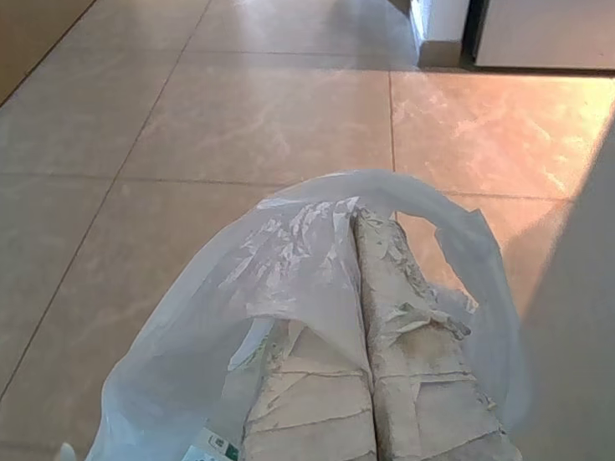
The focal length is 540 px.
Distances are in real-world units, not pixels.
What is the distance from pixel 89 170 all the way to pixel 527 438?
106.7 centimetres

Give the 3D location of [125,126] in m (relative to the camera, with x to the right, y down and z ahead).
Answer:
(-0.448, -0.254, 1.340)

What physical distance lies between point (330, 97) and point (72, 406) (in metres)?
0.978

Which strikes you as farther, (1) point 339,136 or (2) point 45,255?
(1) point 339,136

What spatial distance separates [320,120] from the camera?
4.445 feet

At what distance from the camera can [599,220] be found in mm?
348

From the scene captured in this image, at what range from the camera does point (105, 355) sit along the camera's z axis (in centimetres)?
85.2

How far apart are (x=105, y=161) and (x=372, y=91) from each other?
2.300 ft

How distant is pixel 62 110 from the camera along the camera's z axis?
1394 millimetres

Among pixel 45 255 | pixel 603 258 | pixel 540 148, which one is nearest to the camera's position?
pixel 603 258

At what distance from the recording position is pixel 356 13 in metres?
1.832

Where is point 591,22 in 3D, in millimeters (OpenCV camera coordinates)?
(730, -537, 1425)

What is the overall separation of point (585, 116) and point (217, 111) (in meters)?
0.923

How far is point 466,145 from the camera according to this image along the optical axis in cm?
127.2

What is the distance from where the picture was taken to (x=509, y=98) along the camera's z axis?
56.36 inches

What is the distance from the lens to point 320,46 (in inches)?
65.14

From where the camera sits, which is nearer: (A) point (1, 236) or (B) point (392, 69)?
(A) point (1, 236)

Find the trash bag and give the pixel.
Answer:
(200, 357)
